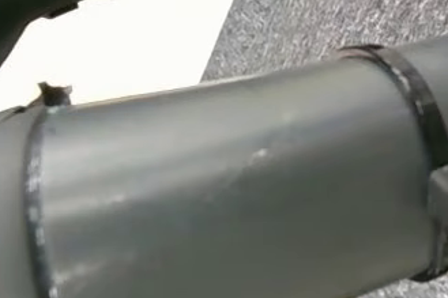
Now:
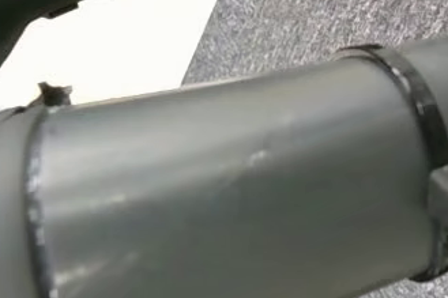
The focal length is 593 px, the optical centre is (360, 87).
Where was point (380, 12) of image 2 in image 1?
[389, 24]
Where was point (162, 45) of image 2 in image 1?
[173, 62]
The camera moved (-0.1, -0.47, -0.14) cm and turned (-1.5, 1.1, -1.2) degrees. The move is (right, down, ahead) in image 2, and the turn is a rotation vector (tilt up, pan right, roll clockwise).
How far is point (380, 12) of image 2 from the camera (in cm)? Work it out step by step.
Same point in image 1: (389, 24)
Lens distortion: small
Corrected for the turn = (389, 24) rotated by (1.5, -1.1, 1.2) degrees = (379, 9)
Disparity in y = 9 − 12 = -3 px, too small to triangulate
Estimated depth ≈ 85.7 cm
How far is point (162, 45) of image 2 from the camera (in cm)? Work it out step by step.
Same point in image 1: (173, 62)
Lens distortion: small
Corrected for the turn = (173, 62) rotated by (1.5, -1.1, 1.2) degrees = (161, 42)
Disparity in y = 42 − 45 = -3 px, too small to triangulate
Estimated depth ≈ 117.6 cm
